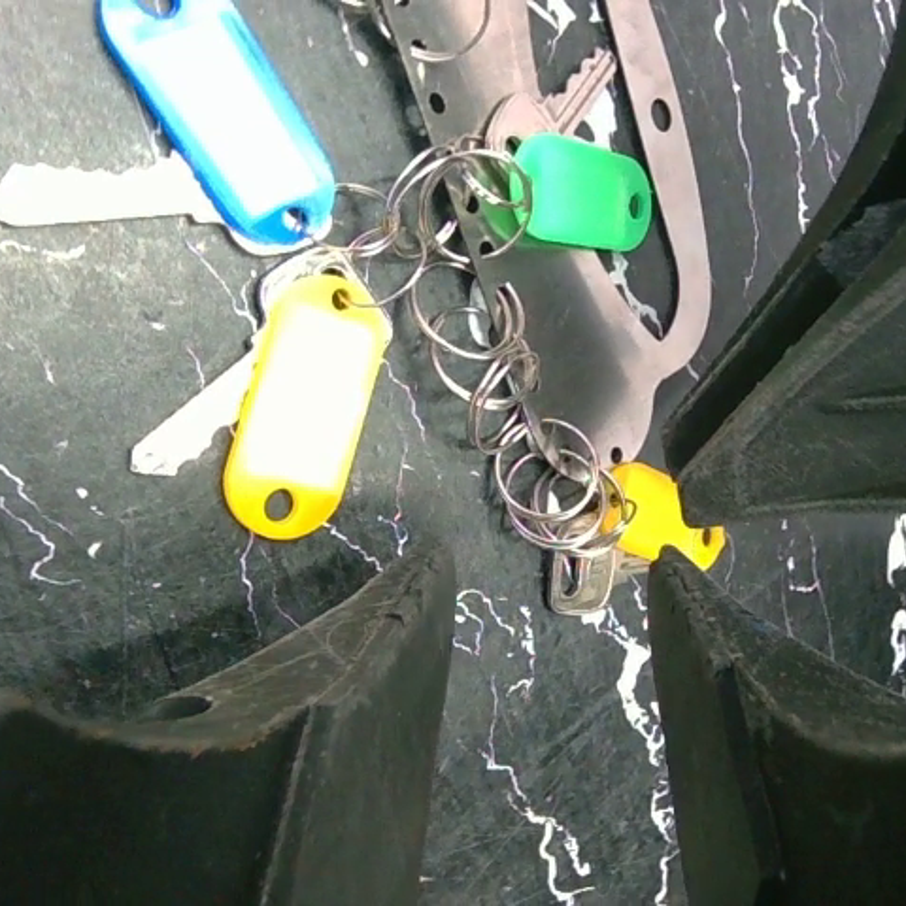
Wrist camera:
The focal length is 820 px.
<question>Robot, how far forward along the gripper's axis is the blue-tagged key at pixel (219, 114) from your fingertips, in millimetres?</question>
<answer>48 mm</answer>
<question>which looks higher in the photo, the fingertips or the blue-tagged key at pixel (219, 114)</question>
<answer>the blue-tagged key at pixel (219, 114)</answer>
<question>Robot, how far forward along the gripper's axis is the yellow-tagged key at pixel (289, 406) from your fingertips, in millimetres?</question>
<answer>18 mm</answer>
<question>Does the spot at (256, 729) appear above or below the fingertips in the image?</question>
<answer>below</answer>
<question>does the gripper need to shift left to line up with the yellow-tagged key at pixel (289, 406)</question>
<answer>yes</answer>
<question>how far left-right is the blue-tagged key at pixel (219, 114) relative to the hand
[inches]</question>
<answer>2.1 in to the left</answer>
